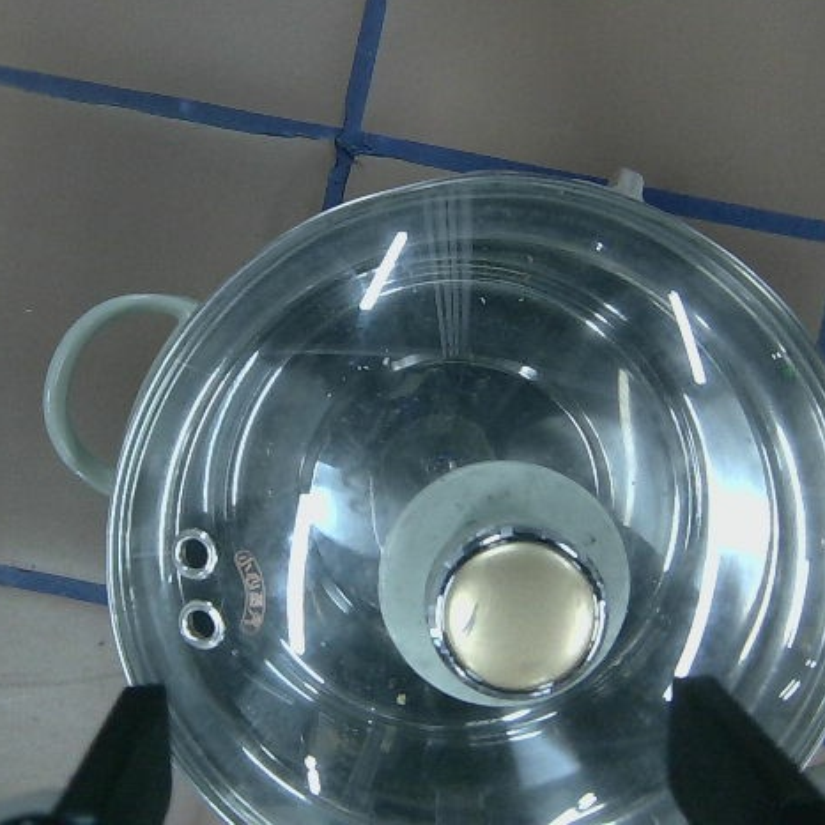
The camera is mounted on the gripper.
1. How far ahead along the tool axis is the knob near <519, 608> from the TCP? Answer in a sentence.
The gripper's remaining advance to be level with the knob near <519, 608> is 1.7 in.
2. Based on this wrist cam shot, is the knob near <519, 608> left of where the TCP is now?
No
